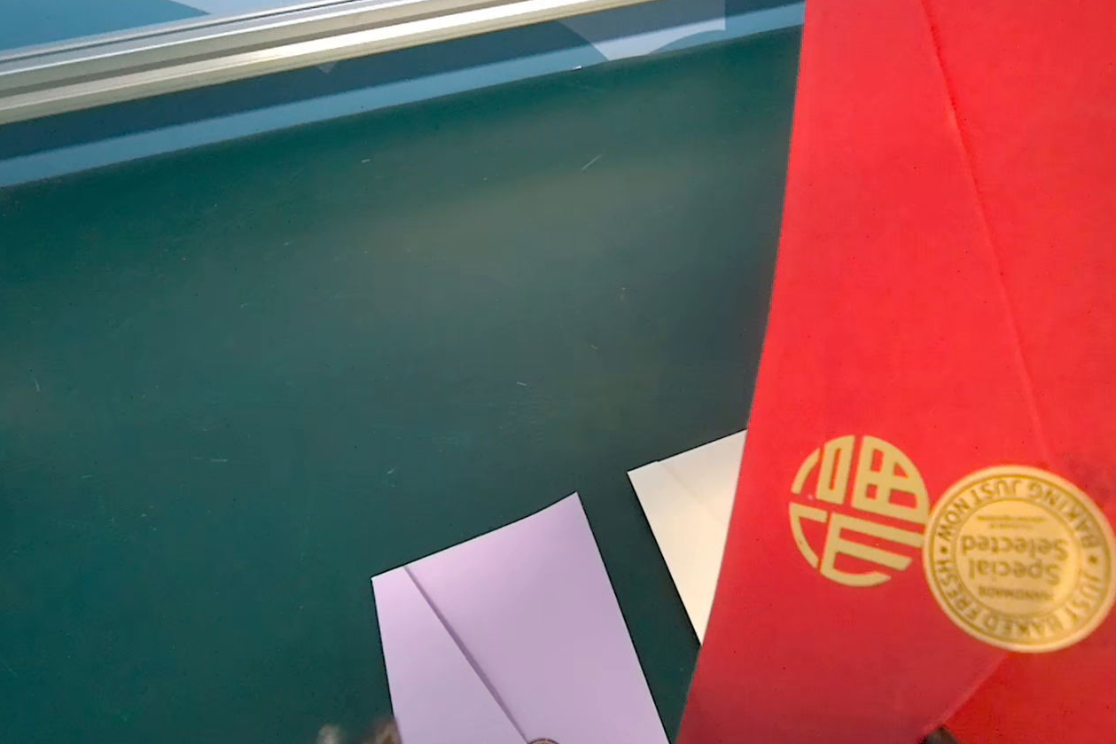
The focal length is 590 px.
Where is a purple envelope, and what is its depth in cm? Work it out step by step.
Position in the image: (518, 655)
Edge pixels: (393, 717), (645, 676)
Apparent size = √((645 - 393)² + (717 - 676)²) = 255 px
True size ≈ 11.2 cm
Distance = focal length × true size / apparent size = 590 × 11.2 / 255 = 25.9 cm
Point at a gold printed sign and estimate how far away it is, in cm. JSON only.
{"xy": [858, 510], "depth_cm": 10.3}
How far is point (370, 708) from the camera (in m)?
0.265
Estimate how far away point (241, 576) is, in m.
0.296
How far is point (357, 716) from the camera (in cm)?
26.3
